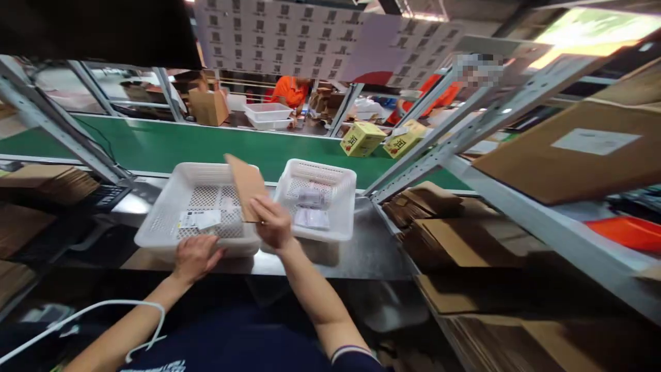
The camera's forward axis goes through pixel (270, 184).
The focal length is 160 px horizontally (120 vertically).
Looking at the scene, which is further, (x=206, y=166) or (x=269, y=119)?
(x=269, y=119)

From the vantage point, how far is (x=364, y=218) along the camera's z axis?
2.916ft

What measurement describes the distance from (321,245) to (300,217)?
0.812 ft

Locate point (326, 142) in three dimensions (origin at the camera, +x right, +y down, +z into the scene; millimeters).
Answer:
(521, -514, 1518)

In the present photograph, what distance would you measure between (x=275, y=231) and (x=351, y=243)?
1.994 feet

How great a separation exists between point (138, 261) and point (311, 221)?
26.75 inches

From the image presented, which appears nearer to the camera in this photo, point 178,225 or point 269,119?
point 178,225

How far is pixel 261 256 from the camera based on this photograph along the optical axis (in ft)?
2.174

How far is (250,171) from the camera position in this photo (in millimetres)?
398

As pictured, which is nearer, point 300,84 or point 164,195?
point 164,195

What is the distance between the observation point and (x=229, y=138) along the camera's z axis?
1764mm

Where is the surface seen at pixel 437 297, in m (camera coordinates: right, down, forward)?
(0.598, 0.537, 0.581)

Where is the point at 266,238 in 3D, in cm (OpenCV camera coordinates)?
(-0.8, 14.1, 32.1)

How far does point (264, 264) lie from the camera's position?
2.146 ft

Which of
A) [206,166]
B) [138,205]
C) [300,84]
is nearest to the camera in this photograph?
[206,166]

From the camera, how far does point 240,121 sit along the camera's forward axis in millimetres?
2868

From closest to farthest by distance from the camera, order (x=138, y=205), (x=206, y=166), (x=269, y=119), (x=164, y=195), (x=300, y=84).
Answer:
(x=164, y=195)
(x=206, y=166)
(x=138, y=205)
(x=269, y=119)
(x=300, y=84)

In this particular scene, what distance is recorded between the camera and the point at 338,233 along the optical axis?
64.3cm

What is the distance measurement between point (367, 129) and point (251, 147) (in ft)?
3.754

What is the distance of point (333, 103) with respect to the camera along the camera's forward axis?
73.88 inches

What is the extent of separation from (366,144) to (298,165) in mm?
796

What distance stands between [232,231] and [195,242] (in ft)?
0.589

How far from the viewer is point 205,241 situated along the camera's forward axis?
0.380 m
